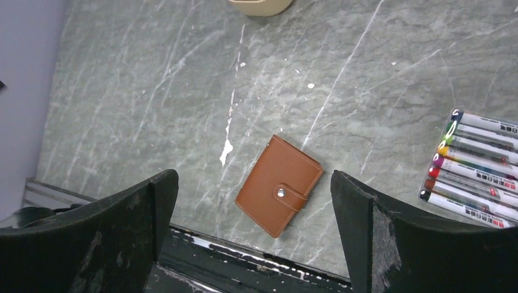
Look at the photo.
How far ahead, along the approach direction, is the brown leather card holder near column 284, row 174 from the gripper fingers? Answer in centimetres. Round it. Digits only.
10
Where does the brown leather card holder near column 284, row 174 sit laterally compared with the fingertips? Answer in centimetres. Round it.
3 right
